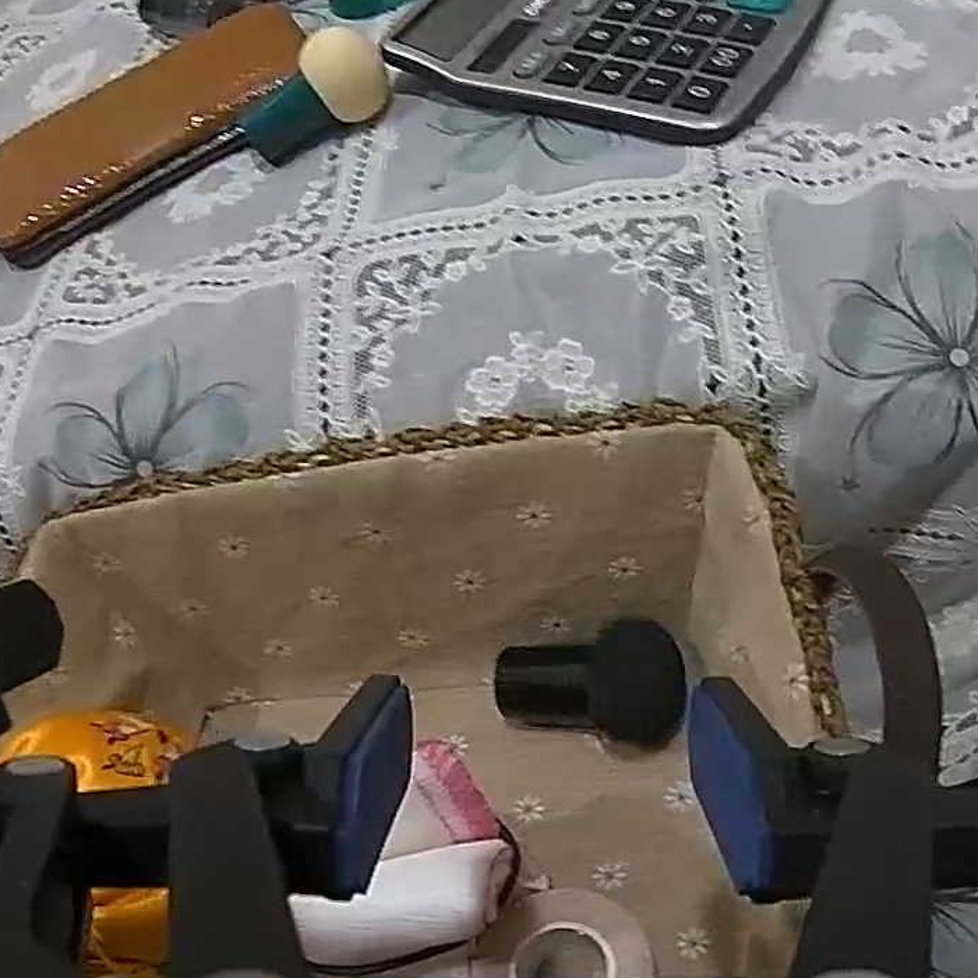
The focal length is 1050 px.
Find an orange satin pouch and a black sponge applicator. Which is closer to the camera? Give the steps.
Orange satin pouch: pixel (105, 741), depth ≈ 24.7 cm
Black sponge applicator: pixel (600, 678), depth ≈ 30.0 cm
Comparison: 24.7 < 30.0
Closer to the camera: orange satin pouch
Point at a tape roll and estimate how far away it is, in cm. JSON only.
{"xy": [582, 953], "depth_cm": 25.7}
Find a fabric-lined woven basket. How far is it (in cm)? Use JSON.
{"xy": [391, 546], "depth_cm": 29.1}
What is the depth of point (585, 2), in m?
0.358
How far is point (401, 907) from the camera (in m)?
0.240
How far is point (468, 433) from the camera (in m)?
0.277
